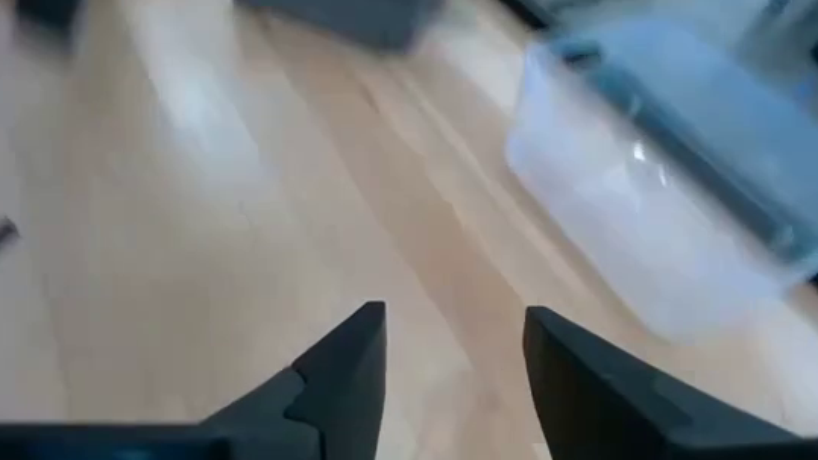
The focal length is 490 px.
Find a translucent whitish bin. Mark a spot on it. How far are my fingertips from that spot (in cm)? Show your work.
Where the fingertips would meet: at (449, 334), depth ≈ 10.9 cm
Translucent whitish bin: at (795, 231), depth ≈ 32.3 cm
Ahead = object depth − fingertip depth = 32.3 − 10.9 = 21.4 cm
Right of the fingertips ≈ 25.1 cm
Down from the fingertips ≈ -3.1 cm
Straight-line distance = √(ahead² + right² + down²) = √(21.4² + 25.1² + (-3.1)²) = 33.1 cm
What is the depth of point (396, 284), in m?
0.29
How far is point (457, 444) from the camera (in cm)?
24.0
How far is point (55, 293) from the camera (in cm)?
25.5
